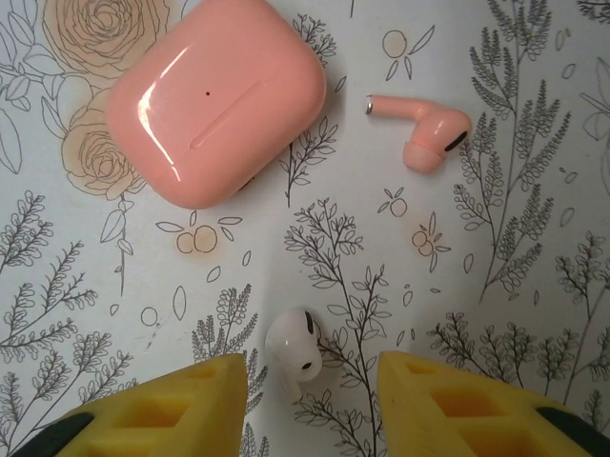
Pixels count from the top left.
In a left-right flipped copy of this picture, which side would the loose white earbud seen at 294,355 be on relative to the pink earbud seen at 424,129, right or left?
=> Right
If the image were mirrored left-to-right, which side would the loose white earbud seen at 294,355 be on relative to the pink earbud seen at 424,129, left or right?
=> Right
A graduated filter darkens the photo progressively toward its bottom edge. Which of the loose white earbud seen at 294,355 or the pink earbud seen at 424,129 gets darkened more?
=> The loose white earbud
